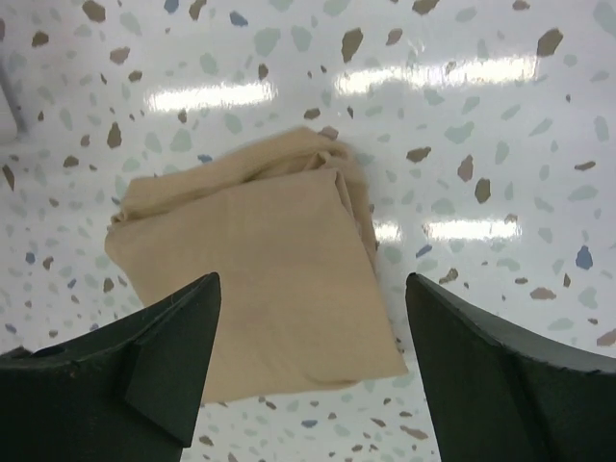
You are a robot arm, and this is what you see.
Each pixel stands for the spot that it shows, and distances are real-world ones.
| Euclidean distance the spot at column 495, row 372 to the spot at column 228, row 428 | 450 mm |
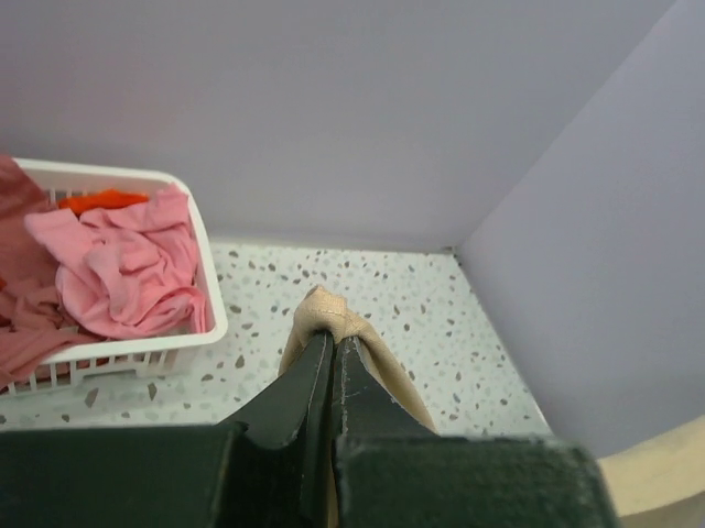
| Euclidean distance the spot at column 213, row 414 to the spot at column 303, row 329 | 560 mm |
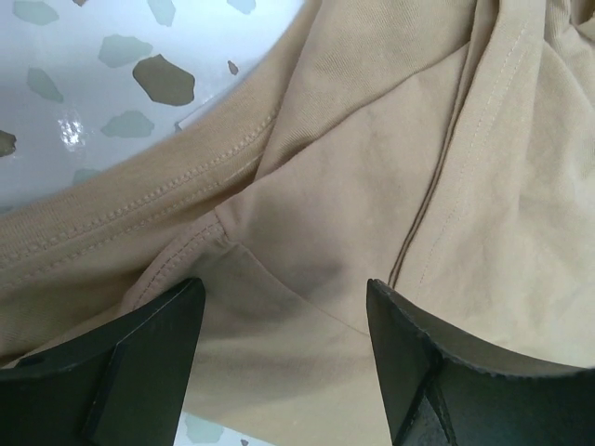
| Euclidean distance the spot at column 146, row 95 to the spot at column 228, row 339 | 101 mm |
